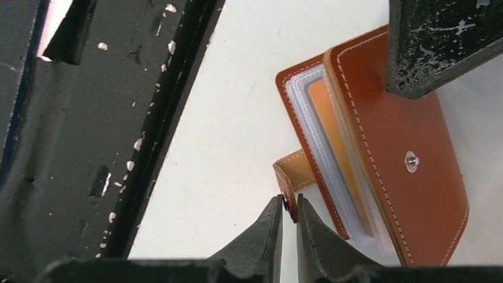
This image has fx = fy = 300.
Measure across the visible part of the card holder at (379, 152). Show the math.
Physical size ≈ 6.8 cm
Edges: (318, 185), (448, 131)
Apparent size = sqrt((448 - 318)^2 + (185 - 131)^2) = 141 px
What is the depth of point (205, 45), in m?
0.153
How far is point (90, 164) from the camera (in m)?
0.162
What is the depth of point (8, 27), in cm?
14.0
